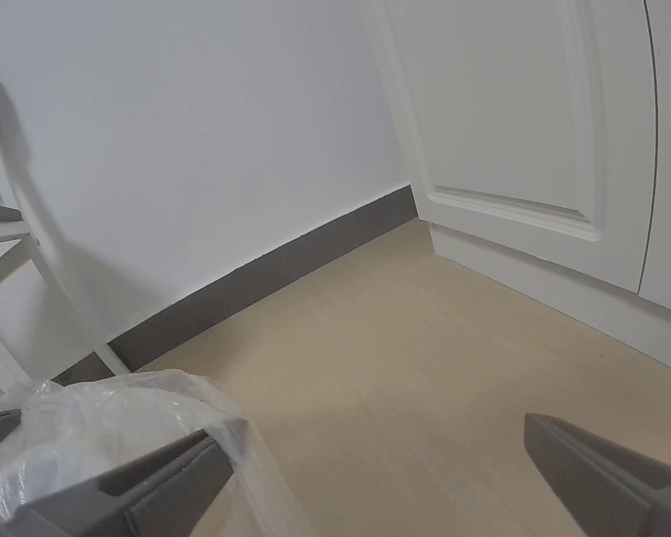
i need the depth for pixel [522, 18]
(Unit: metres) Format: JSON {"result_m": 0.190}
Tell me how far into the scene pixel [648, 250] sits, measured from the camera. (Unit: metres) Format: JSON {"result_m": 0.181}
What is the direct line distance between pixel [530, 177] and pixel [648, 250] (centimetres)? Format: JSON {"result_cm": 14.8}
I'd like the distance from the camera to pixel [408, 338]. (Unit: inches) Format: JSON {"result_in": 16.8}
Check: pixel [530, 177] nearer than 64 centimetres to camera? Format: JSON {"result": true}
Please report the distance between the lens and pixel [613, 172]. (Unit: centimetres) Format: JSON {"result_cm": 18.8}
